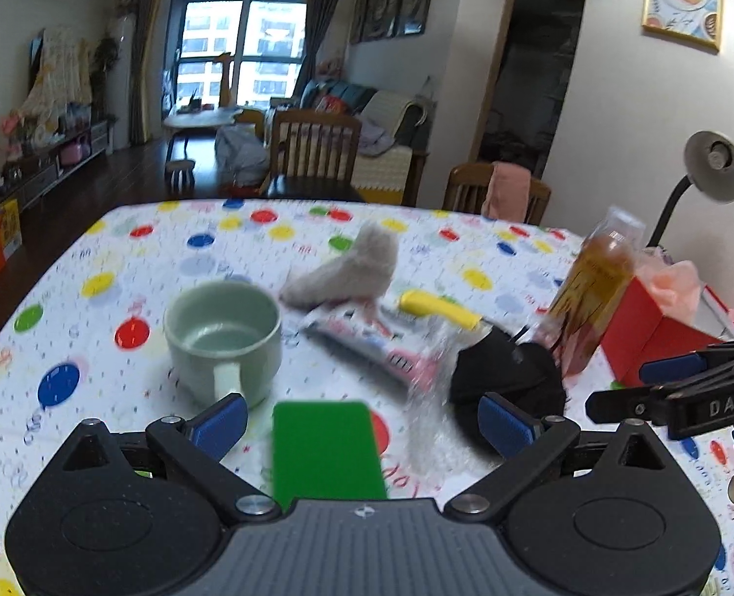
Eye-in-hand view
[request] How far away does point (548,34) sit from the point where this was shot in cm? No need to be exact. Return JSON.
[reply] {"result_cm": 262}
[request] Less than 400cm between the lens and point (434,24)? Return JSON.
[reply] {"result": true}
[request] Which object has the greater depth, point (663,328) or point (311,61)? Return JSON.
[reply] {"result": "point (311,61)"}
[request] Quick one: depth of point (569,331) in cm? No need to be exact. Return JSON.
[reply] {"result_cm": 33}
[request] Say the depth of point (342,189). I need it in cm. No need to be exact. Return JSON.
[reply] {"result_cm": 171}
